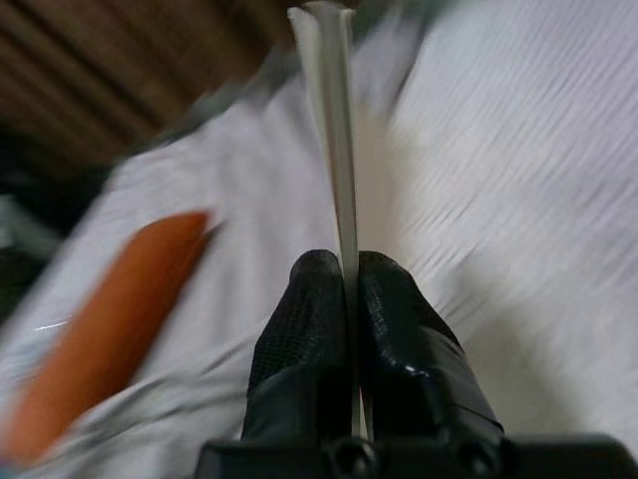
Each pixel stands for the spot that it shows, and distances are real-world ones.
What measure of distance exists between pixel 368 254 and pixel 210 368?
1.490 ft

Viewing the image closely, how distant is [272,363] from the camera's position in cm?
6.6

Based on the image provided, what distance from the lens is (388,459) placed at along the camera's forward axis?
0.176 feet

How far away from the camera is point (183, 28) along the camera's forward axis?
3.303 ft

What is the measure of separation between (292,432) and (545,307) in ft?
1.184

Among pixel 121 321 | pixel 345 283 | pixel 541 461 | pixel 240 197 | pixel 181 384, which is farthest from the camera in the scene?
pixel 240 197

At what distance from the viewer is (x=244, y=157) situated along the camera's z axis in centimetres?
100.9

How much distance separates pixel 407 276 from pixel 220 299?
2.141 feet

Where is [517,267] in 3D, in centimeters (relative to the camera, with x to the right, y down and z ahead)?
(19.8, 2.9, 39.8)

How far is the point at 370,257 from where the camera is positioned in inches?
3.33

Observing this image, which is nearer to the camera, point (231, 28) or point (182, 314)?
point (182, 314)

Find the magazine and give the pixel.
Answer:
(334, 131)

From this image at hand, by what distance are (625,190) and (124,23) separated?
1173 mm

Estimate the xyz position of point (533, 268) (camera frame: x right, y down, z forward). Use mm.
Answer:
(208, 29, 387)

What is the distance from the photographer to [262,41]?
0.934m

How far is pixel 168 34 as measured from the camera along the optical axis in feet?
3.385

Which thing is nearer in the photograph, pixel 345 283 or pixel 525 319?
pixel 345 283

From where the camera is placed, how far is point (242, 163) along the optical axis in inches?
39.10
